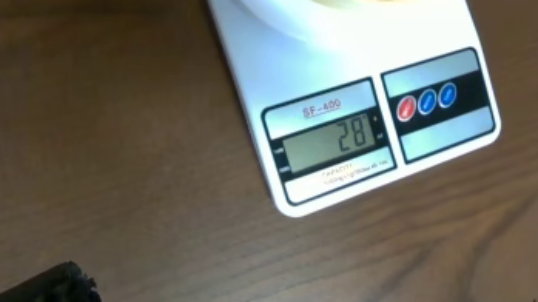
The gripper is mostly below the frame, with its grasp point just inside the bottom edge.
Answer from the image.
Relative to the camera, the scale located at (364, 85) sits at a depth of 0.287 m.
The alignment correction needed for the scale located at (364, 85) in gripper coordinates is 0.017 m to the right and 0.035 m down.
